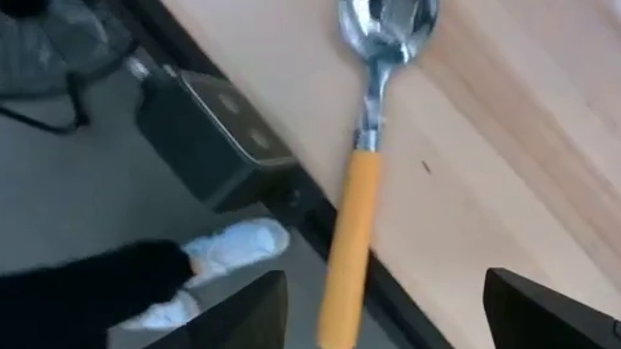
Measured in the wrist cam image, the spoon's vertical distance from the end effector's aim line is seven centimetres up.
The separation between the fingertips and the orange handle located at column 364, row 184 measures eight centimetres.
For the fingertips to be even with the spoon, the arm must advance ten centimetres.
